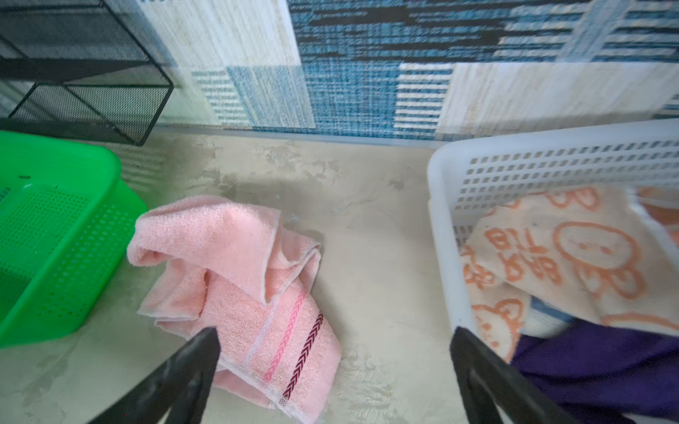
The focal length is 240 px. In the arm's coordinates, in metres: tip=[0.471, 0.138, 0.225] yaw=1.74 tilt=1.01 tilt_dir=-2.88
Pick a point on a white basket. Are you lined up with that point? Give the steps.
White basket: at (482, 172)
Where the gripper would land, going straight down: (358, 356)
Gap right in the image ≈ 0.150 m
Gap up in the image ≈ 0.162 m
Image right, in the arm's axes = (cos(yaw), sin(yaw)) = (cos(1.74), sin(1.74)) = (-0.168, 0.986)
Image up, in the arm's axes = (-sin(yaw), cos(yaw)) = (-0.986, -0.168)
Move = gap right × image right + gap up × image up = 0.150 × (-0.168, 0.986) + 0.162 × (-0.986, -0.168) = (-0.185, 0.121) m
New position = tip + move = (0.471, 0.138) + (-0.185, 0.121) = (0.286, 0.259) m
Distance to move = √((-0.185)² + 0.121²) = 0.221 m
Lined up (within 0.02 m)? 0.221 ≥ 0.02, so no
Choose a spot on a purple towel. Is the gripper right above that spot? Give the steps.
Purple towel: at (607, 371)
Where the gripper would land, going straight down: (358, 356)
Gap right in the image ≈ 0.195 m
Gap up in the image ≈ -0.013 m
Image right, in the arm's axes = (cos(yaw), sin(yaw)) = (cos(1.74), sin(1.74)) = (-0.168, 0.986)
Image up, in the arm's axes = (-sin(yaw), cos(yaw)) = (-0.986, -0.168)
Move = gap right × image right + gap up × image up = 0.195 × (-0.168, 0.986) + (-0.013) × (-0.986, -0.168) = (-0.020, 0.194) m
New position = tip + move = (0.471, 0.138) + (-0.020, 0.194) = (0.451, 0.332) m
Distance to move = √((-0.020)² + 0.194²) = 0.195 m
Lined up (within 0.02 m)? 0.195 ≥ 0.02, so no
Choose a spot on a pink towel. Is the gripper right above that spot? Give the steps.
Pink towel: at (234, 281)
Where the gripper would land, going straight down: (358, 356)
Gap right in the image ≈ -0.138 m
Gap up in the image ≈ 0.070 m
Image right, in the arm's axes = (cos(yaw), sin(yaw)) = (cos(1.74), sin(1.74)) = (-0.168, 0.986)
Image up, in the arm's axes = (-sin(yaw), cos(yaw)) = (-0.986, -0.168)
Move = gap right × image right + gap up × image up = -0.138 × (-0.168, 0.986) + 0.070 × (-0.986, -0.168) = (-0.046, -0.148) m
New position = tip + move = (0.471, 0.138) + (-0.046, -0.148) = (0.425, -0.010) m
Distance to move = √((-0.046)² + (-0.148)²) = 0.155 m
Lined up (within 0.02 m)? 0.155 ≥ 0.02, so no
